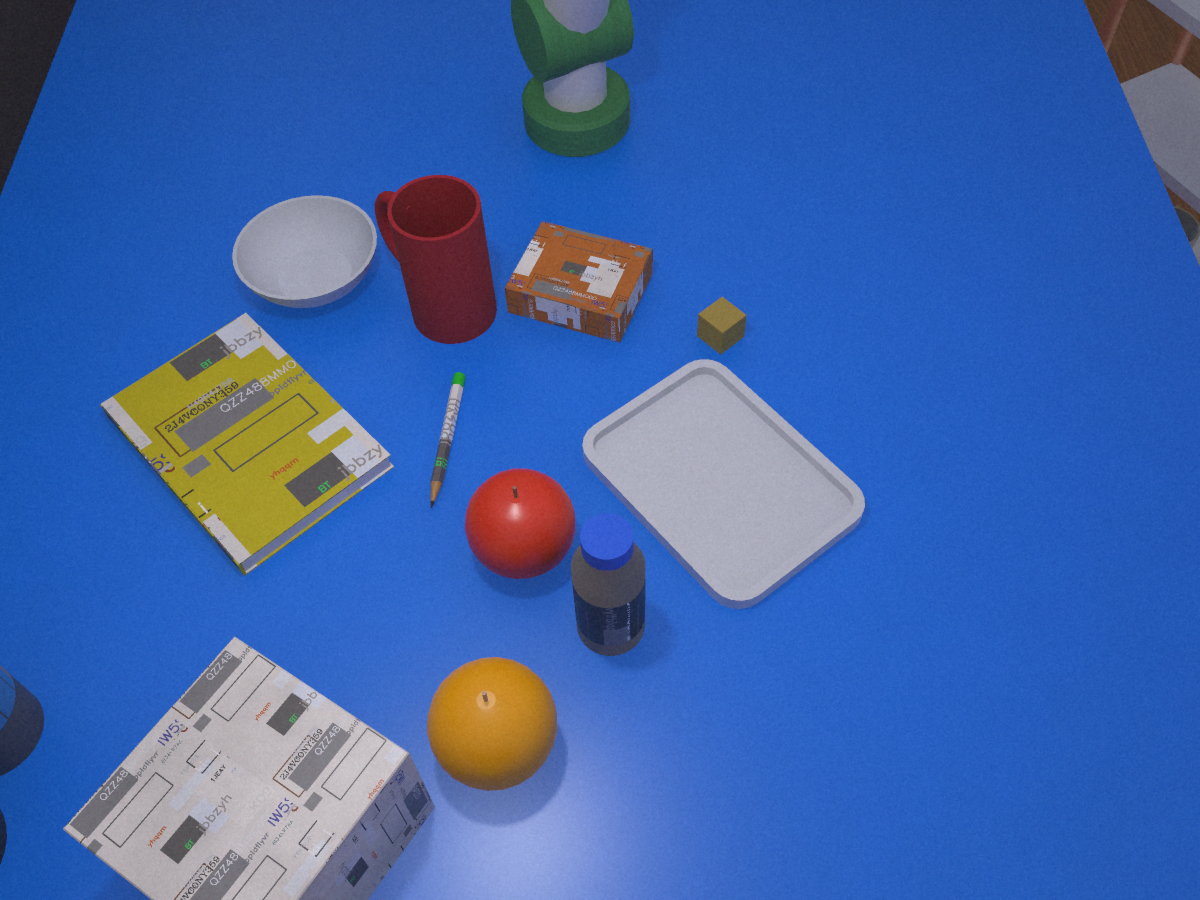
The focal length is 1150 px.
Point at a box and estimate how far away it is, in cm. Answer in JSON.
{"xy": [579, 281], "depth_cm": 86.5}
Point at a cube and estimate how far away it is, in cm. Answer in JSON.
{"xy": [721, 325], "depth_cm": 84.2}
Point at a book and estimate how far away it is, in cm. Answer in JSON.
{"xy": [247, 441], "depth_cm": 80.7}
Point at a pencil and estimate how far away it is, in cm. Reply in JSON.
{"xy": [446, 435], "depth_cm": 81.3}
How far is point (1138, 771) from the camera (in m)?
0.673
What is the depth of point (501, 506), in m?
0.712
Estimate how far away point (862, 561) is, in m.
0.756
